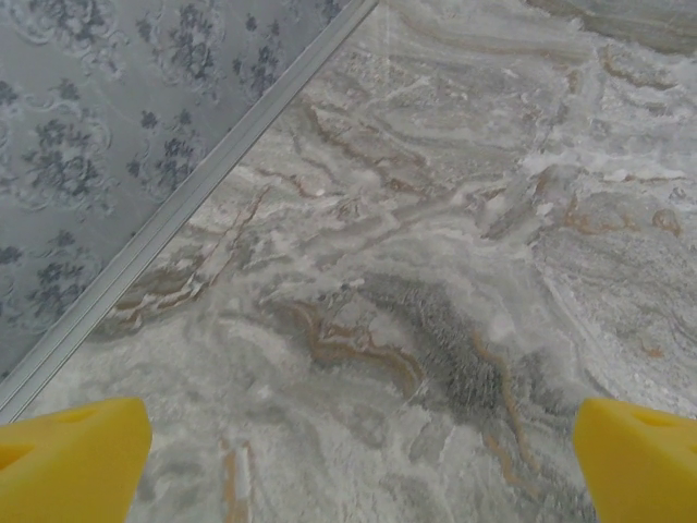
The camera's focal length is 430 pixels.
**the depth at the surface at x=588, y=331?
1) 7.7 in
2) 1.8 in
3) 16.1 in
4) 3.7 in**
1

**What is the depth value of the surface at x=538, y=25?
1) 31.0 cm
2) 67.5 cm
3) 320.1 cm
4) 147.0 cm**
1

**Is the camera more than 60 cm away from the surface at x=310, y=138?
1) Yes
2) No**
2

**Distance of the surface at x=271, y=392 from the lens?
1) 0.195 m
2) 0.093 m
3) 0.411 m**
1

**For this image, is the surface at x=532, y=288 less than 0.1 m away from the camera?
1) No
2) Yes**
1

